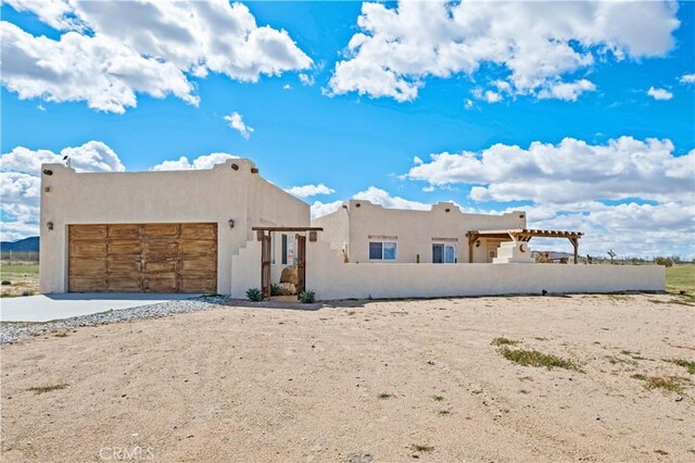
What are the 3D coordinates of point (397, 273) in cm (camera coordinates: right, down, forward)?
(177, 146, 1650)

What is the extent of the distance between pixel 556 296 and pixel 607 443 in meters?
15.1

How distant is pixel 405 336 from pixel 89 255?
40.7 feet

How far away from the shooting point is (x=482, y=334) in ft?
32.1

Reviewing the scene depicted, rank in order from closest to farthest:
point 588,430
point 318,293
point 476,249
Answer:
point 588,430 → point 318,293 → point 476,249

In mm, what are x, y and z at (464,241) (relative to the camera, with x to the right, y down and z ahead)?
(6435, 569, 26000)

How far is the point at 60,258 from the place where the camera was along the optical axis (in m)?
16.4

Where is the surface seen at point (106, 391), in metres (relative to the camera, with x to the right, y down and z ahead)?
(-2.88, 1.92, 5.64)

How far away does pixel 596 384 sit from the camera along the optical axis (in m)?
6.24

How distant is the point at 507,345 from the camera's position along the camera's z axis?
8625 mm

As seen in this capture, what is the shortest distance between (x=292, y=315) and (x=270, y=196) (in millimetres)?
8609

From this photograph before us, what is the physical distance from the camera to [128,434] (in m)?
4.48

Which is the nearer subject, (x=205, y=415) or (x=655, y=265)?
(x=205, y=415)

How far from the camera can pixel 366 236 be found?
23.6m

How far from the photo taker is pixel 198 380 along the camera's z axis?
6109 millimetres

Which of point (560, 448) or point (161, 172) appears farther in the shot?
point (161, 172)

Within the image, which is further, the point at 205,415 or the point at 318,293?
the point at 318,293

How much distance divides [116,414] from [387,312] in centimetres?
862

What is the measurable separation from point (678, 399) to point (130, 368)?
23.2 feet

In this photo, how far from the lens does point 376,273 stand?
53.2 ft

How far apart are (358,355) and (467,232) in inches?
772

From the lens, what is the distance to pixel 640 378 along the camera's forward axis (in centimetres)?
654

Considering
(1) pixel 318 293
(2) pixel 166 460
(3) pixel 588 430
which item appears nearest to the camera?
(2) pixel 166 460
